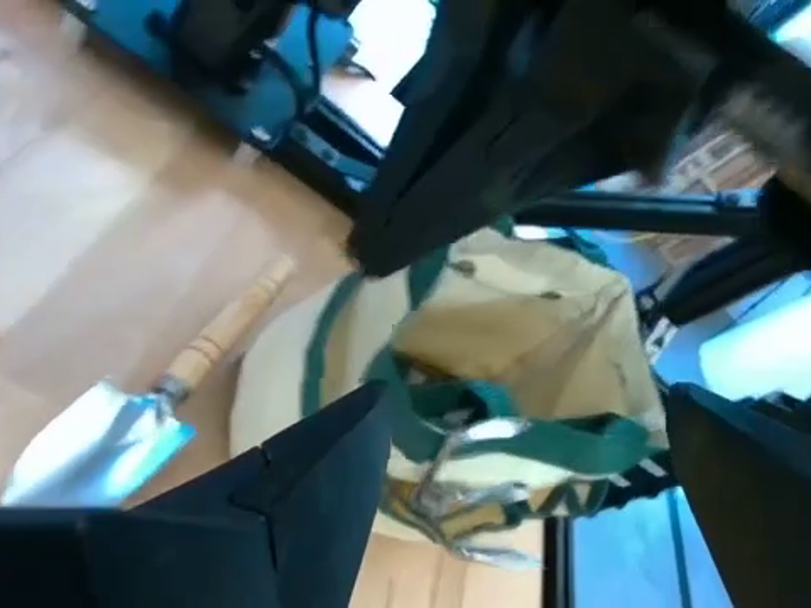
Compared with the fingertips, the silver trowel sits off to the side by 16 cm to the left.
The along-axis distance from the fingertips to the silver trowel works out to 9 cm.
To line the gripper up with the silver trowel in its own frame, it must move 7 cm down.
